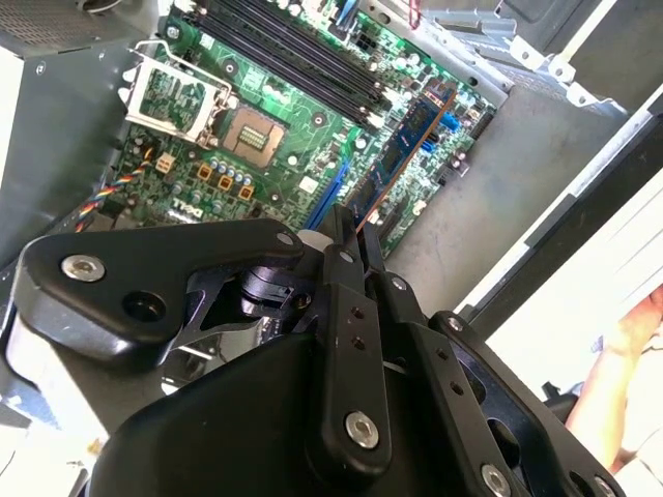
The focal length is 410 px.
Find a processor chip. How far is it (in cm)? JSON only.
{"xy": [254, 137], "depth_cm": 32.4}
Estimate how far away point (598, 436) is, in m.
0.78
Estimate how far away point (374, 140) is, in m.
0.33
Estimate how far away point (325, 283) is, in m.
0.11
